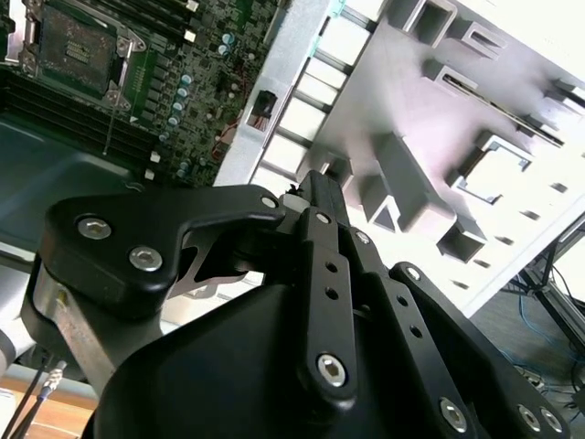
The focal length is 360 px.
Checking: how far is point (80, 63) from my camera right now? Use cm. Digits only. 30.7
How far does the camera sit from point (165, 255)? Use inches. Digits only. 3.0
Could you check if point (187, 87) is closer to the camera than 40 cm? Yep
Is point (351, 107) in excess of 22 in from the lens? Nope
